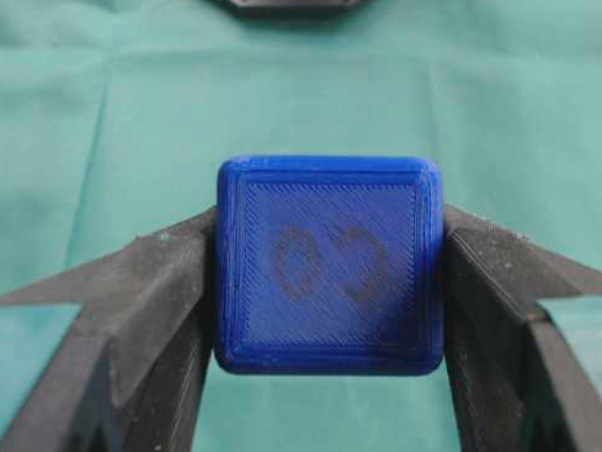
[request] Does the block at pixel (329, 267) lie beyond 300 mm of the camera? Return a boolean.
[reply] False
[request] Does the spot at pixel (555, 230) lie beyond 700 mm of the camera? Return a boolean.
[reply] False
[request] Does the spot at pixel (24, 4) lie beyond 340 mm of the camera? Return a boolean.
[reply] True
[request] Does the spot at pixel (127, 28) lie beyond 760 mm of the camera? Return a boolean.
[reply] False
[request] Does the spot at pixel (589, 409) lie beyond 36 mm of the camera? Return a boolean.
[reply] True
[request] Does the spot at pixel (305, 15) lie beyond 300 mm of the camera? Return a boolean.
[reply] True
